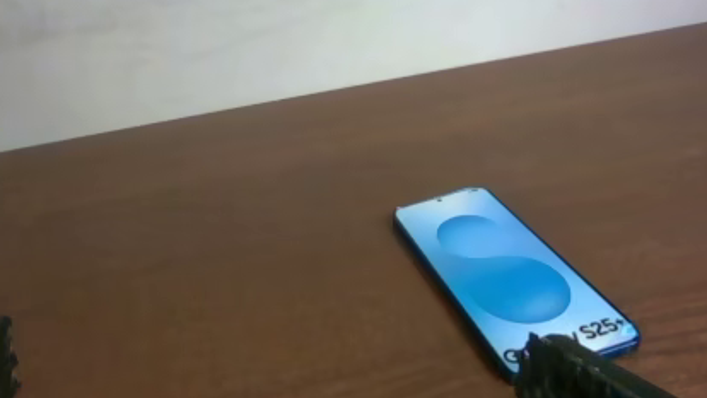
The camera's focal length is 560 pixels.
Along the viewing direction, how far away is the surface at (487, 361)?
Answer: 31.2cm
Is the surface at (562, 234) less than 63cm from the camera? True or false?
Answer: true
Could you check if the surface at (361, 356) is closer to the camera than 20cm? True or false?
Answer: false
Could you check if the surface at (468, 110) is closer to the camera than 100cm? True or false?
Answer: true
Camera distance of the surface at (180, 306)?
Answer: 35.8cm
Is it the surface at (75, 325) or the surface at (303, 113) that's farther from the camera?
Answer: the surface at (303, 113)
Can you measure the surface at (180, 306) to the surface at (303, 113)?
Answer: 29.1cm
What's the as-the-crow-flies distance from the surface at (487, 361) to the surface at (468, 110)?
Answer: 31.2cm
